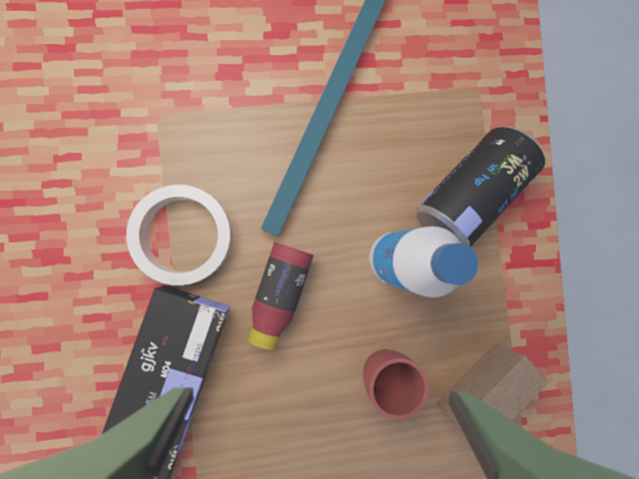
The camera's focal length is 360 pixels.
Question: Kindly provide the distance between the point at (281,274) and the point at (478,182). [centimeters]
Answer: 21 centimetres

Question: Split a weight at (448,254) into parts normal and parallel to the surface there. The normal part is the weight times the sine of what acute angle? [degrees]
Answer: 89 degrees

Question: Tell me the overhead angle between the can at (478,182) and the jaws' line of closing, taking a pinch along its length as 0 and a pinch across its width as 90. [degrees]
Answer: 47 degrees

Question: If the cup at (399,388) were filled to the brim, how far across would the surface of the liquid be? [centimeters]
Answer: 5 centimetres

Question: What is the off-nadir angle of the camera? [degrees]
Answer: 6 degrees

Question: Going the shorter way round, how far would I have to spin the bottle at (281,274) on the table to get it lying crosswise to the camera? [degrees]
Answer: 72 degrees

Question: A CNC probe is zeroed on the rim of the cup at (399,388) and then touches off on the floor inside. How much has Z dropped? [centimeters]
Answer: 5 centimetres

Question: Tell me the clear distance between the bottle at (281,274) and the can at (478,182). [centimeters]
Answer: 12 centimetres

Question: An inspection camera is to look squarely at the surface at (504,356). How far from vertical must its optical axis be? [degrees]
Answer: 90 degrees

